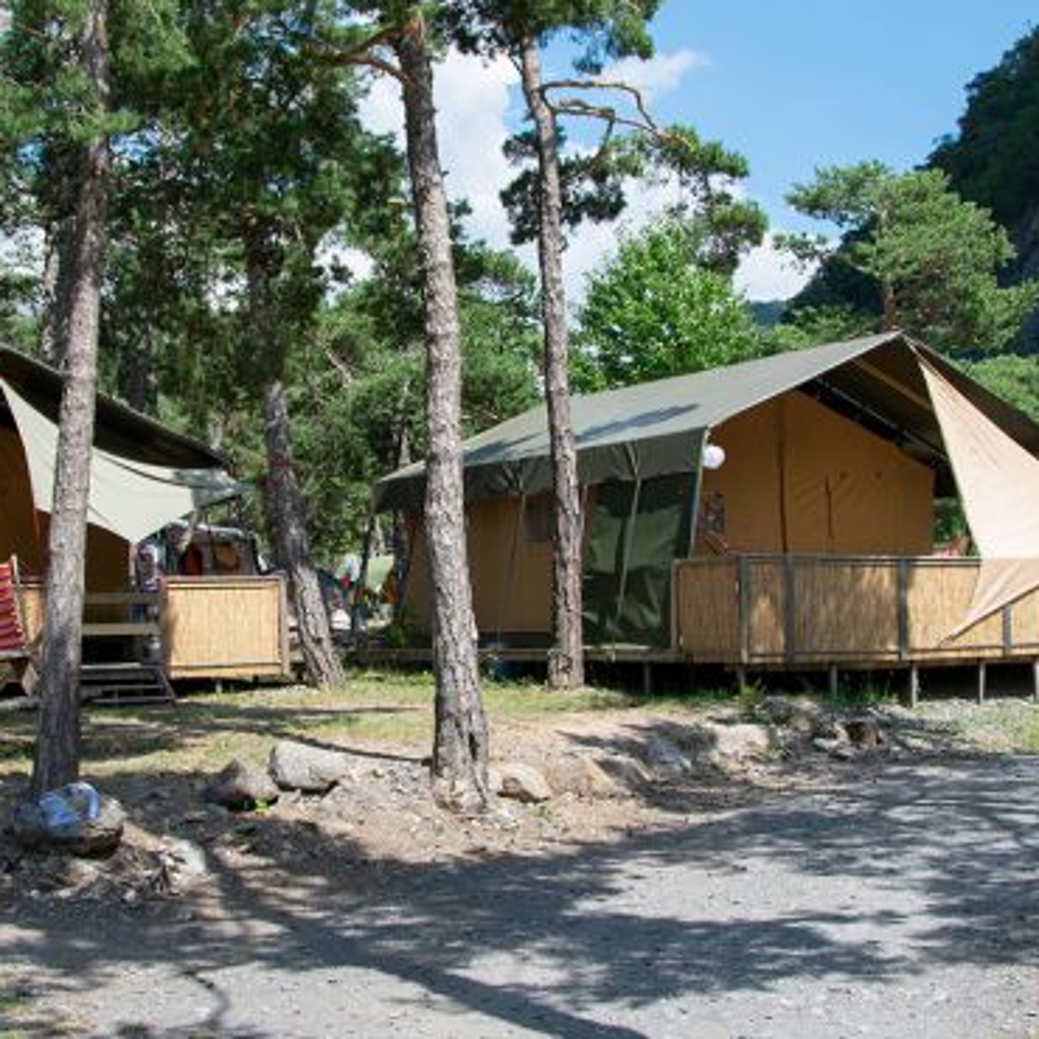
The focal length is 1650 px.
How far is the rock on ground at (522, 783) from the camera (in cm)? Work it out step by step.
Edges: (491, 775), (553, 791)
True size ~ 38.7 cm
Apparent size = sqrt((553 - 491)**2 + (791 - 775)**2) = 64 px
Depth = focal length * true size / apparent size = 1650 * 38.7 / 64 = 997.7 cm
